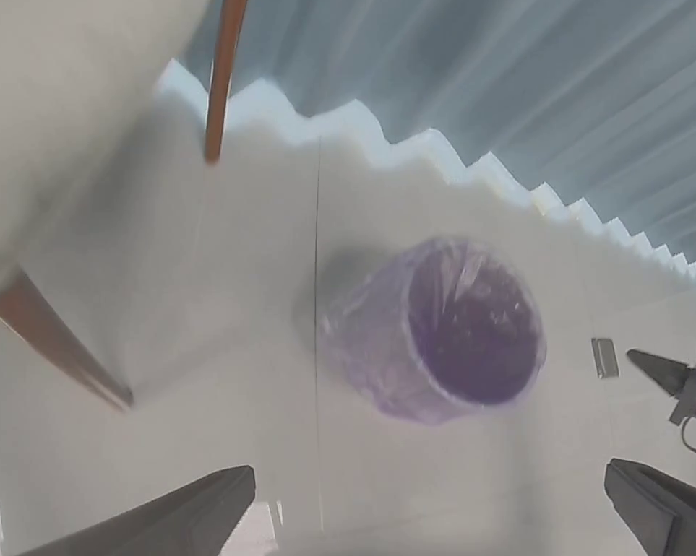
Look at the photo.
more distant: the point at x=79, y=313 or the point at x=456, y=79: point at x=456, y=79
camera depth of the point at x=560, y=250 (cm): 96.9
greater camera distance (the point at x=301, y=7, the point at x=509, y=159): point at x=509, y=159
